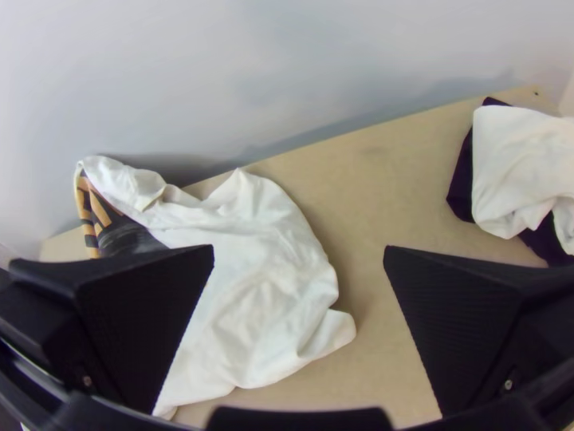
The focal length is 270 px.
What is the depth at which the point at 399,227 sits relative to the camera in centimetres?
27.5

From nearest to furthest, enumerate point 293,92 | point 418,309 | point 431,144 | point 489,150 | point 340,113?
point 418,309, point 489,150, point 431,144, point 293,92, point 340,113

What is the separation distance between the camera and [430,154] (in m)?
0.289

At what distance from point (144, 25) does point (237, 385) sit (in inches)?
14.71

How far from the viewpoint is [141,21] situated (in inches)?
8.21

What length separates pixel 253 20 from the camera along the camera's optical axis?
238 mm

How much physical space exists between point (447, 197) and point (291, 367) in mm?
224

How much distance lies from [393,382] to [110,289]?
0.864 ft

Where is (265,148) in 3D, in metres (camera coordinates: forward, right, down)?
(0.420, -0.035, -0.105)

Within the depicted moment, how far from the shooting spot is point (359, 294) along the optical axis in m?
0.265

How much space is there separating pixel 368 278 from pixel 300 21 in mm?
287

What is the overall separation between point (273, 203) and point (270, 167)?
71 mm

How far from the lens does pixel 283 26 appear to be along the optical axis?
9.86 inches

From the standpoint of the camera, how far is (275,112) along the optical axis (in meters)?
0.361

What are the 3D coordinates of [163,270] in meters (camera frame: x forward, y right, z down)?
(0.073, -0.036, 0.017)

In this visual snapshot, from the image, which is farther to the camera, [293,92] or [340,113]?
[340,113]

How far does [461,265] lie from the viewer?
61 mm

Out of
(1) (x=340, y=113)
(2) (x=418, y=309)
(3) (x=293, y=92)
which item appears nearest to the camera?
(2) (x=418, y=309)

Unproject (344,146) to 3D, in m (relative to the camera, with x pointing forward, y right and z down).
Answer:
(0.337, 0.074, -0.087)

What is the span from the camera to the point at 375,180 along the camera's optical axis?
304mm

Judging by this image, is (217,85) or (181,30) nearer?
(181,30)

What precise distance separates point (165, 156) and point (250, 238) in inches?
9.25

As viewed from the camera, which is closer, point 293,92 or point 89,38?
point 89,38
